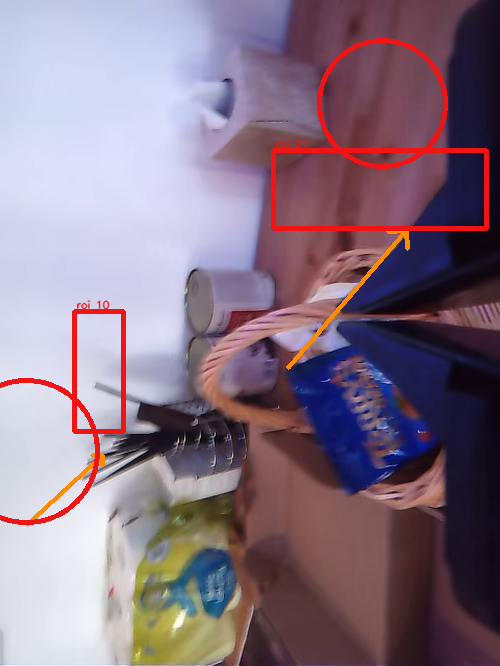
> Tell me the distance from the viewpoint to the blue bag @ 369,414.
14.4 in.
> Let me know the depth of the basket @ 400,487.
14.0 in.
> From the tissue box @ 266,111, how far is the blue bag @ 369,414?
14.9 in.
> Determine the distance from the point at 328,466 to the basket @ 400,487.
4.8 in.
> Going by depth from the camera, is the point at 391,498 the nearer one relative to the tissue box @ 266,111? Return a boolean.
True
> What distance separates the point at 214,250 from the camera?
29.3 in.
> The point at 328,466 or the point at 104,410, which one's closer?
The point at 328,466.
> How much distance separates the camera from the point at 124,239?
26.4 in.
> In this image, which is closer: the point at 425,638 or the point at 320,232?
The point at 425,638.
